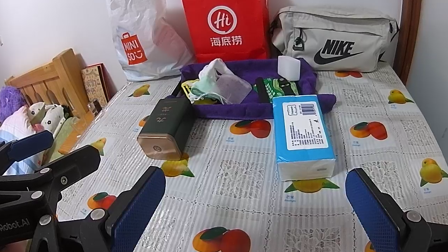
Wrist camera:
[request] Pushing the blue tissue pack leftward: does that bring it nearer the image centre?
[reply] yes
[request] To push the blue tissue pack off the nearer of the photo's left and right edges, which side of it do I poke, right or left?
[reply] left
